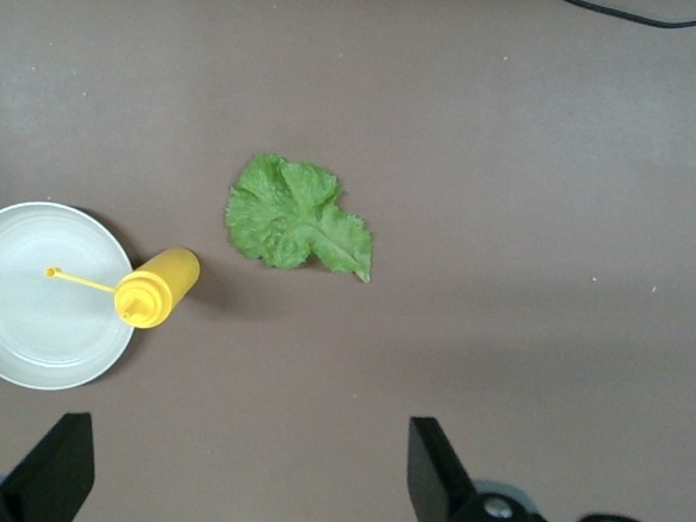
In this image, the depth of the leaf at <285, 217> is roughly 0.552 meters.
The left-right offset of the leaf at <285, 217> with respect to the end effector is 0.009 meters right.
From the hand camera's perspective, the leaf at <285, 217> is offset from the gripper centerline by 0.030 meters up.
